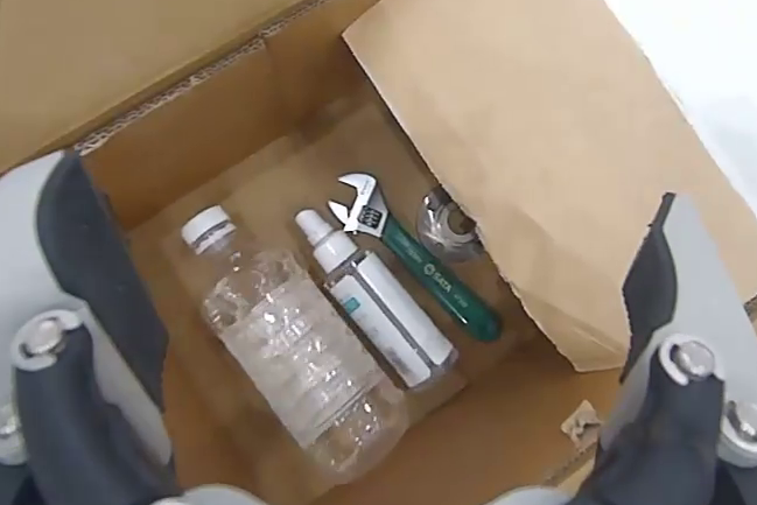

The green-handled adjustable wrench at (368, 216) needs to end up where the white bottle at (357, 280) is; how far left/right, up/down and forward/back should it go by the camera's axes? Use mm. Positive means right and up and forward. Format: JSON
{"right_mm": -6, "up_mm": -39, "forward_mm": -22}
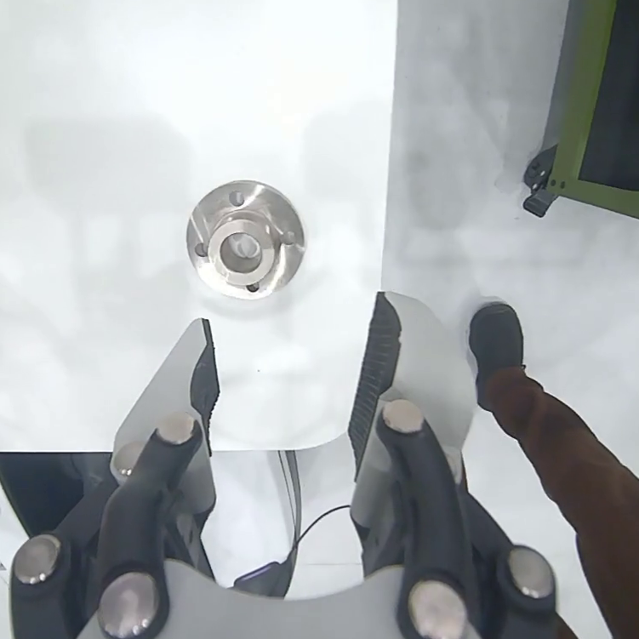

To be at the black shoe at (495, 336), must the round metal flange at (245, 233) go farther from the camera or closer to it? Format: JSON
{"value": "farther"}
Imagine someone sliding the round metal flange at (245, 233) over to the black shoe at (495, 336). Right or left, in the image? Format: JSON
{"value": "right"}
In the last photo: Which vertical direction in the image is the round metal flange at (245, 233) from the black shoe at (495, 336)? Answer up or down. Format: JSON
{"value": "up"}
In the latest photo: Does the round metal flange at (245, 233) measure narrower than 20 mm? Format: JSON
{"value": false}
